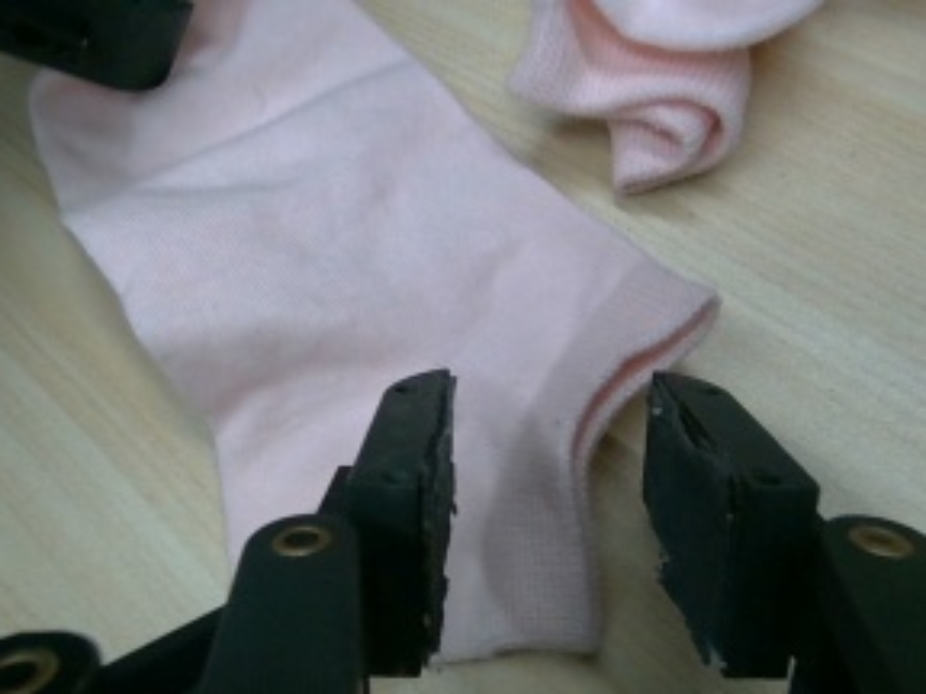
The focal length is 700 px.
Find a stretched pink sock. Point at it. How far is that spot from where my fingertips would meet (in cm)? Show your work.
Where the fingertips would meet: pixel (546, 425), depth ≈ 11.2 cm
Stretched pink sock: pixel (332, 249), depth ≈ 11.9 cm
Ahead = object depth − fingertip depth = 11.9 − 11.2 = 0.7 cm
Right of the fingertips ≈ -3.6 cm
Down from the fingertips ≈ -3.0 cm
Total distance = √(ahead² + right² + down²) = √(0.7² + (-3.6)² + (-3.0)²) = 4.7 cm
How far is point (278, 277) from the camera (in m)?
0.113
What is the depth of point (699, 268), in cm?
12.8
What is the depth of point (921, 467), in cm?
11.0
